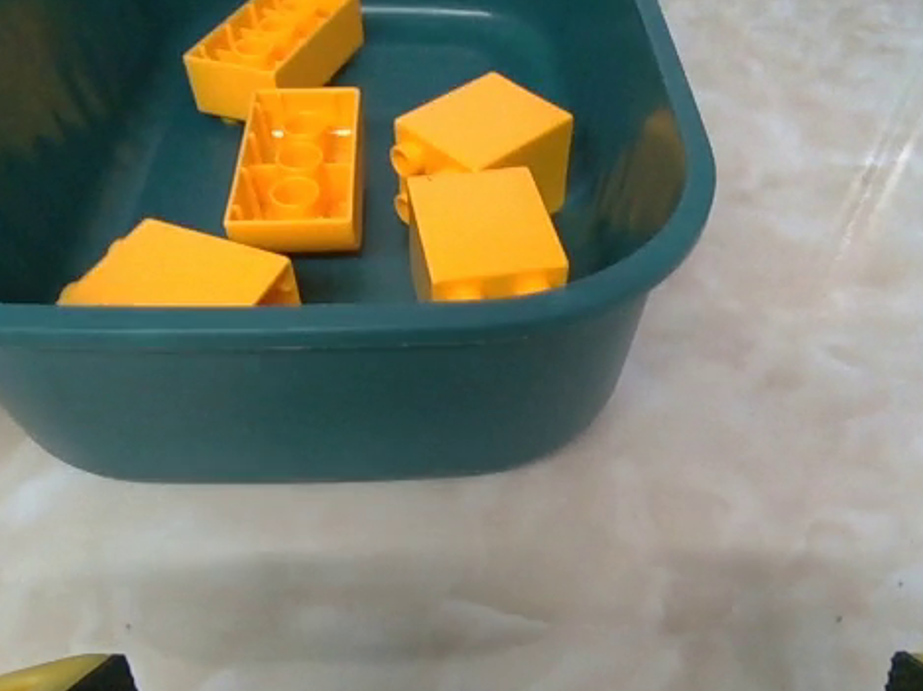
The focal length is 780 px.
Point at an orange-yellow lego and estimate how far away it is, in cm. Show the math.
Position in the image: (164, 264)
Endpoints: (97, 263), (290, 263)
Size in pixels = 290 - 97 = 193 px
Physical size ~ 4.2 cm
Depth = focal length * physical size / size in pixels = 780 * 4.2 / 193 = 17.0 cm
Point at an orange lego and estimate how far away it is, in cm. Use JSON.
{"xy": [296, 34], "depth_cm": 25.8}
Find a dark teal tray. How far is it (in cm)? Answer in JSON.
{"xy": [42, 123], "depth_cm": 19.8}
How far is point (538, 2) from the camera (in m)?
0.291
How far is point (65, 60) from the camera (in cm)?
21.1
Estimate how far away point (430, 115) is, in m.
0.212
